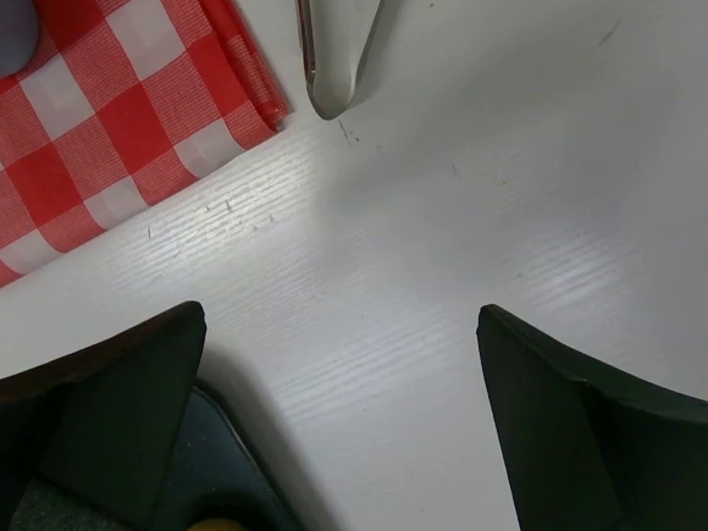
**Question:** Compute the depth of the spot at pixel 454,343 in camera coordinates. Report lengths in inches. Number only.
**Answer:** 10.1

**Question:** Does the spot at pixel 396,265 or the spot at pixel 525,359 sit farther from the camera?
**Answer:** spot at pixel 396,265

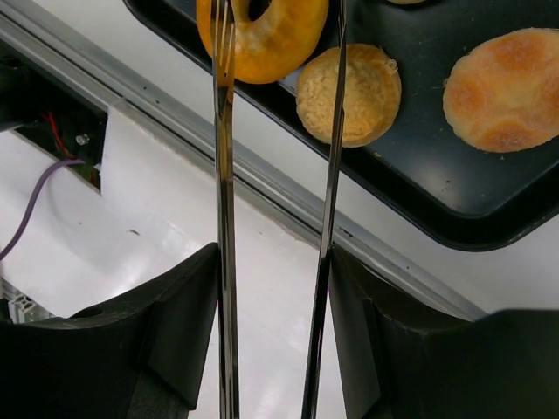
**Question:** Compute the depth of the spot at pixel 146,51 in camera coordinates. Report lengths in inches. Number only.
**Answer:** 11.5

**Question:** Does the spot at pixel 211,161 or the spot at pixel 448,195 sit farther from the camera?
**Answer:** spot at pixel 211,161

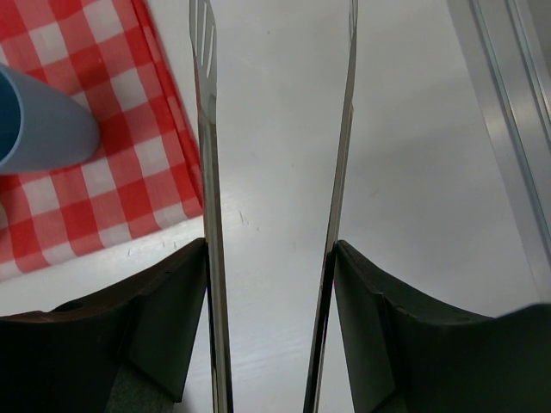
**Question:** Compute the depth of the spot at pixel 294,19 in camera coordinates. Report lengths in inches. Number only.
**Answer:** 11.7

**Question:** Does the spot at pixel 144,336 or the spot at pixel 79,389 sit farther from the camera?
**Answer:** spot at pixel 144,336

